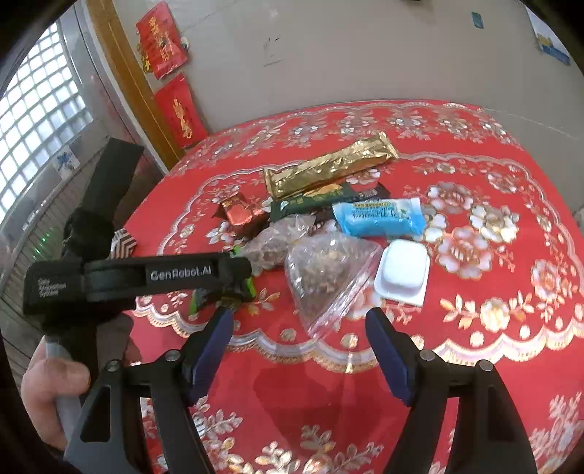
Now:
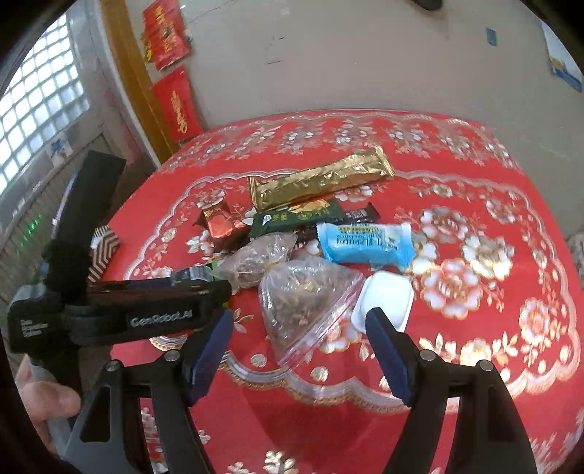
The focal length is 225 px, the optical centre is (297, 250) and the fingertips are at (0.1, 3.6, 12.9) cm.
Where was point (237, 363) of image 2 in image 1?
[267, 340]
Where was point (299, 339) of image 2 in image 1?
[327, 309]
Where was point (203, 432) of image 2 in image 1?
[234, 415]
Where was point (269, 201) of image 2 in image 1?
[284, 189]
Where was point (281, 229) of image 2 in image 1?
[299, 211]
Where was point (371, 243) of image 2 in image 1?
[385, 215]
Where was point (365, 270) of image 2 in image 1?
[381, 242]
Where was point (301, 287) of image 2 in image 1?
[326, 256]
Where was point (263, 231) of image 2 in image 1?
[282, 215]
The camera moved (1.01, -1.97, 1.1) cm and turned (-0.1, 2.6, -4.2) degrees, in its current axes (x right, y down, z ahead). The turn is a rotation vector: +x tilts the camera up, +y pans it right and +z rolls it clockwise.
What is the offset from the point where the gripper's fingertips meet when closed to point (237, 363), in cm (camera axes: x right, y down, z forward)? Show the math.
Same point in image 1: (267, 340)
Lens distortion: too large to triangulate
Estimated depth ≈ 15.7 cm
Right of the camera ≈ -4.7 cm
Down from the camera ≈ 8.9 cm
From the fingertips = (right, down, depth) − fingertips = (-4.7, 8.9, 15.7) − (0.1, 3.6, 12.9) = (-4.8, 5.3, 2.8) cm
Would the fingertips close on that exact spot? no
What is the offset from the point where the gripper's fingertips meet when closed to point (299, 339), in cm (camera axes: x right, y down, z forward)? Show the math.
Same point in image 1: (327, 309)
Lens distortion: too large to triangulate
Estimated depth ≈ 15.2 cm
Right of the camera ≈ 0.2 cm
Down from the camera ≈ 6.3 cm
From the fingertips = (right, down, depth) − fingertips = (0.2, 6.3, 15.2) − (0.1, 3.6, 12.9) = (0.1, 2.7, 2.3) cm
Would the fingertips close on that exact spot? no
